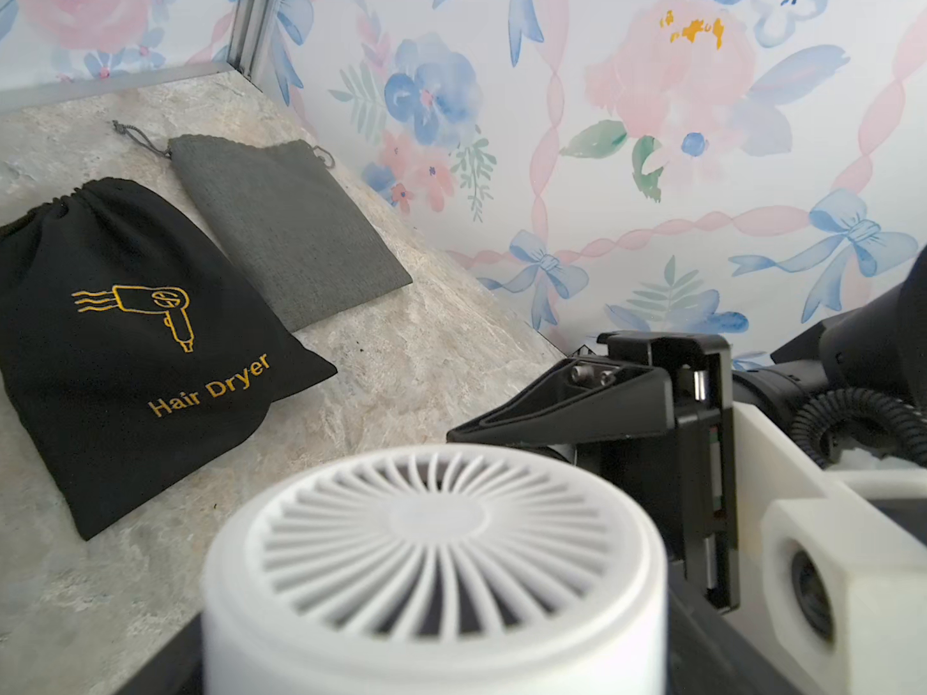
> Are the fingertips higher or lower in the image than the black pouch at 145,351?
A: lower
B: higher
A: lower
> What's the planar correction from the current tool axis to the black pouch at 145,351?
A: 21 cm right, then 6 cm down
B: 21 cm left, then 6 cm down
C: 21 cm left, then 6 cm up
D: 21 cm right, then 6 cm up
B: 21 cm left, then 6 cm down
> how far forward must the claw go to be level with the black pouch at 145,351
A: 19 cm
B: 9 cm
A: 19 cm
